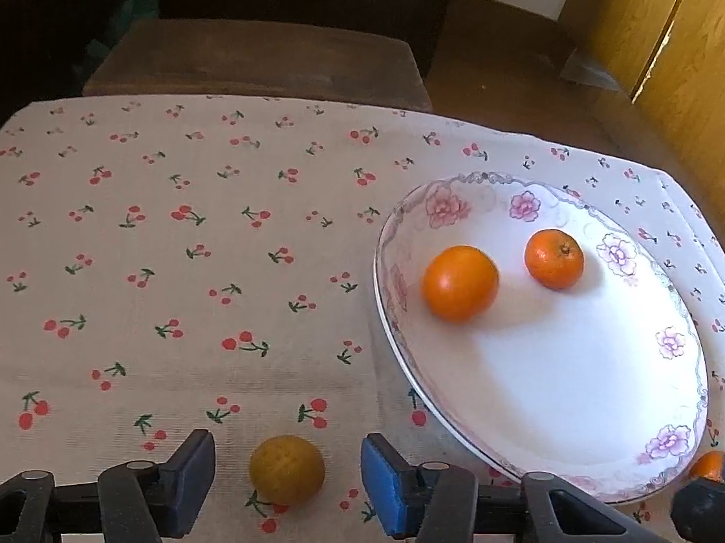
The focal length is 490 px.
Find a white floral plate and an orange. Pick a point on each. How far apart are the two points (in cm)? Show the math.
White floral plate: pixel (583, 384), depth ≈ 20.7 cm
Orange: pixel (460, 278), depth ≈ 20.1 cm
Difference across the image ≈ 8.5 cm
Depth difference = 20.7 − 20.1 = 0.6 cm
Distance = √(difference across the image² + depth difference²) = √(8.5² + 0.6²) = 8.5 cm
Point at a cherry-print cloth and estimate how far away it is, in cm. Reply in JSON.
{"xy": [130, 276], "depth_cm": 22.3}
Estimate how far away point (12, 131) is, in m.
0.290
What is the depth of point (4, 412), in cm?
17.4
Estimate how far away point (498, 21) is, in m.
1.035
